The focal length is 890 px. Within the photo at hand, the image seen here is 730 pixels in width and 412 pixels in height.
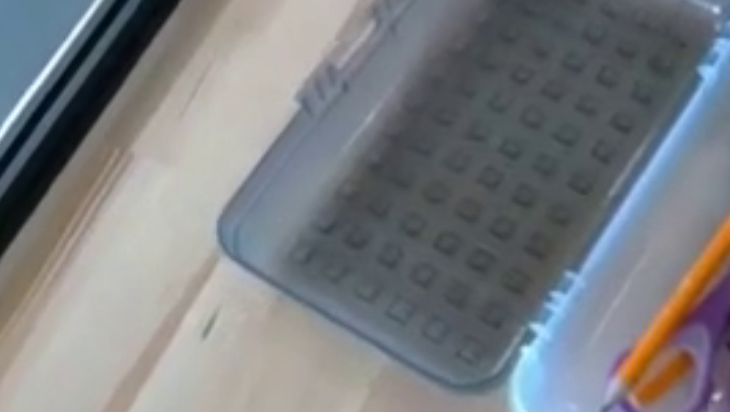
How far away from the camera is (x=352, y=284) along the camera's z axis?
373 mm

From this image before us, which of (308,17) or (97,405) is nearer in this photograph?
(97,405)

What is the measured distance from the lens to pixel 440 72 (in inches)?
16.35

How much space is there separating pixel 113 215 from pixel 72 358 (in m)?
0.068

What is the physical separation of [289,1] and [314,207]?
0.119 meters

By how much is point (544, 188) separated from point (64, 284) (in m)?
0.213

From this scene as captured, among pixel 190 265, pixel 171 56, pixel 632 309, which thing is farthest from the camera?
pixel 171 56

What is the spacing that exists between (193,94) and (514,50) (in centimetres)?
15.3

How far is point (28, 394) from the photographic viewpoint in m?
0.386

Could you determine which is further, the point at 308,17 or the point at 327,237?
the point at 308,17

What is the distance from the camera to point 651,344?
0.319 metres

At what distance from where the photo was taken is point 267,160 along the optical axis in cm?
41.4

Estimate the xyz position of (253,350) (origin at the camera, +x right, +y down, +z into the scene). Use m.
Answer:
(-0.044, 0.060, 0.370)

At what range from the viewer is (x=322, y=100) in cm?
42.3

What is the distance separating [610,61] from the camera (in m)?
0.395

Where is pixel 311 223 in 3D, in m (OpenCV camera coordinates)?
(-0.022, 0.009, 0.391)

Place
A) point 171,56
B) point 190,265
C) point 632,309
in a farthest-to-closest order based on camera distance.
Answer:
point 171,56
point 190,265
point 632,309

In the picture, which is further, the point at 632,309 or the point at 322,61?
the point at 322,61

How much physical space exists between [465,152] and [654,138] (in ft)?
0.266

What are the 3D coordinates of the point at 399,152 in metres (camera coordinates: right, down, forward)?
(0.016, -0.023, 0.399)

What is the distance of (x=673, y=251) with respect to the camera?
0.343 metres

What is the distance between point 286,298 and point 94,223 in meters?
0.102

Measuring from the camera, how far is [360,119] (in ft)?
1.354
